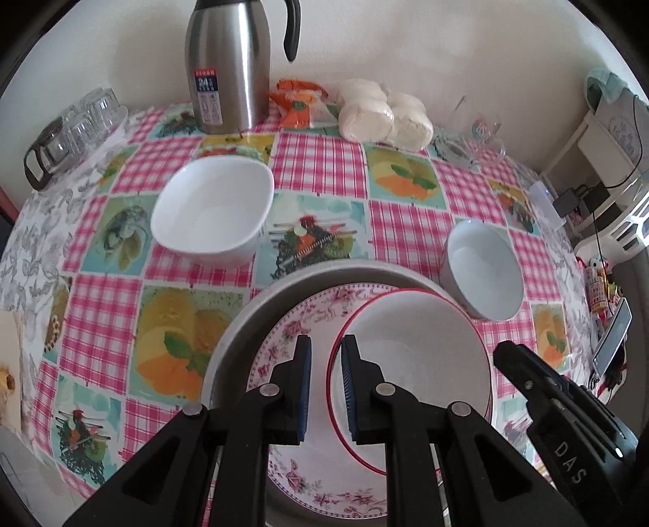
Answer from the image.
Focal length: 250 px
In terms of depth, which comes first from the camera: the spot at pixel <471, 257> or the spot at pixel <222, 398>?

spot at pixel <222, 398>

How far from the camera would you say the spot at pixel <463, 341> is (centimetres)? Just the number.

13.8

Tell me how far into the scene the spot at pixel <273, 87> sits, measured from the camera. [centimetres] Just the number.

33.2

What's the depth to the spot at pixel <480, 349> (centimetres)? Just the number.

13.5

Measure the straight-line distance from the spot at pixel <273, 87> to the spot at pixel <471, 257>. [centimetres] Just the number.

40.8

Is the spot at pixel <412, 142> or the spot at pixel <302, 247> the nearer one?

spot at pixel <302, 247>

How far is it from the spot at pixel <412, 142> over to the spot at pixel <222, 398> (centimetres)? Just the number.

40.0

